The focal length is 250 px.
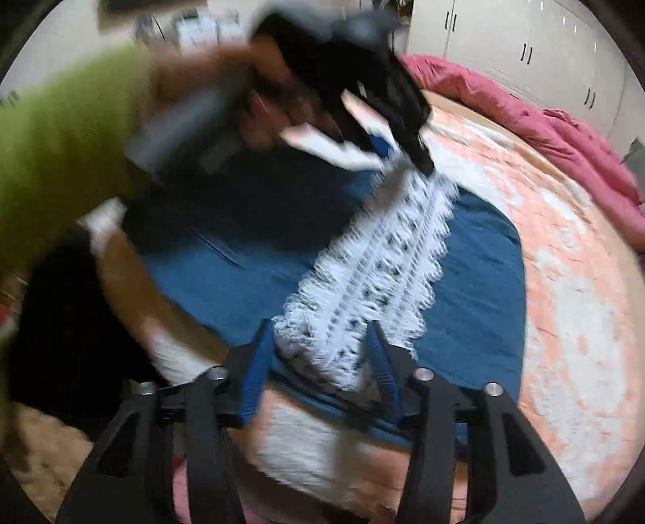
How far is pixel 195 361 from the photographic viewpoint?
13.9 cm

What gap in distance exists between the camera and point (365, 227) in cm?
17.2

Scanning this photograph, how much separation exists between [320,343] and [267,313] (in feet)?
0.121

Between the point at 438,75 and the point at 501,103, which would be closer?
the point at 501,103

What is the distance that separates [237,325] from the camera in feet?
0.435

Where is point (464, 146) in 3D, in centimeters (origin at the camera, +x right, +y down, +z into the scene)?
(27.1, -22.5, 37.1)

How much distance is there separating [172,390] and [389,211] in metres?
0.177

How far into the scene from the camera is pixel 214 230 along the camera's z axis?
0.166 metres

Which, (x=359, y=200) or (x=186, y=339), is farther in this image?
(x=359, y=200)

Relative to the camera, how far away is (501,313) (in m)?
0.150

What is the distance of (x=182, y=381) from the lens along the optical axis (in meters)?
0.135

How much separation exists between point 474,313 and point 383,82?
16.0cm

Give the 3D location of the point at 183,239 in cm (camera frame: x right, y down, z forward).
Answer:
(-10.0, -1.9, 16.0)

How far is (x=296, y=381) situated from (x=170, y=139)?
0.461ft

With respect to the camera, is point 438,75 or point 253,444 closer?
point 253,444

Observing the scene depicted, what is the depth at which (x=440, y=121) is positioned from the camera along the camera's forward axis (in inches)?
17.16

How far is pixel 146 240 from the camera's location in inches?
6.24

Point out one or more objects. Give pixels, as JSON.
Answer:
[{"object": "white lace strip", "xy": [383, 274]}, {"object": "green sleeve", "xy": [61, 141]}]
